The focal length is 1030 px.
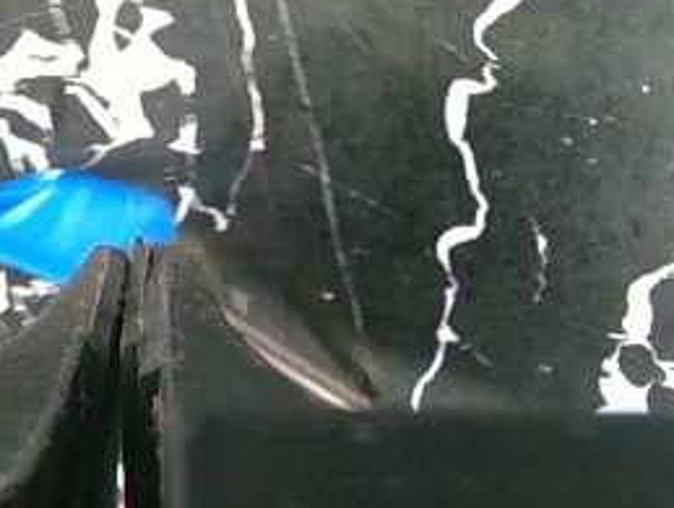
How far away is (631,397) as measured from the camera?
0.563 ft

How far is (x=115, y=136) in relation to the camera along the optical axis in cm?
18.0

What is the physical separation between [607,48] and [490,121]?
20 millimetres

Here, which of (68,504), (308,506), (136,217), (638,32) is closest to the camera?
(308,506)

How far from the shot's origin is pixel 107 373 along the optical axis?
4.43 inches

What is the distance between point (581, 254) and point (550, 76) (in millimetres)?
28

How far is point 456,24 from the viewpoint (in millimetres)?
158

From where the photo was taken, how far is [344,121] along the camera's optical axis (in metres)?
0.168

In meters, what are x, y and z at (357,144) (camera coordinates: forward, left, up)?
(0.169, -0.003, 0.018)

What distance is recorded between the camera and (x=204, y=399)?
0.087m

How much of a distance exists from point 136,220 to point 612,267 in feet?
0.257

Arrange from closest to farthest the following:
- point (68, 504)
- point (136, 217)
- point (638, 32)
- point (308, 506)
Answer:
1. point (308, 506)
2. point (68, 504)
3. point (638, 32)
4. point (136, 217)

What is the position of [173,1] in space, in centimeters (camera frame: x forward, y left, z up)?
(16.8, 2.8, 4.3)

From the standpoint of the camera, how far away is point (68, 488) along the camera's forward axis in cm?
8.4

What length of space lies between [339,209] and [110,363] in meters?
0.067

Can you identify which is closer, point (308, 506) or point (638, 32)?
point (308, 506)

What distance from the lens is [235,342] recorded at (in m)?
0.103

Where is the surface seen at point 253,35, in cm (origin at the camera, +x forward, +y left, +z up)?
(16.7, 1.4, 3.6)

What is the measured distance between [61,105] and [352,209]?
57 millimetres

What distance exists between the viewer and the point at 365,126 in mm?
167

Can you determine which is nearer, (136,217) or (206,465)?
(206,465)

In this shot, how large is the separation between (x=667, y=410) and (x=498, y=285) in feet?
0.104

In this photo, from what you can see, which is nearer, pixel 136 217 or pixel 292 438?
pixel 292 438
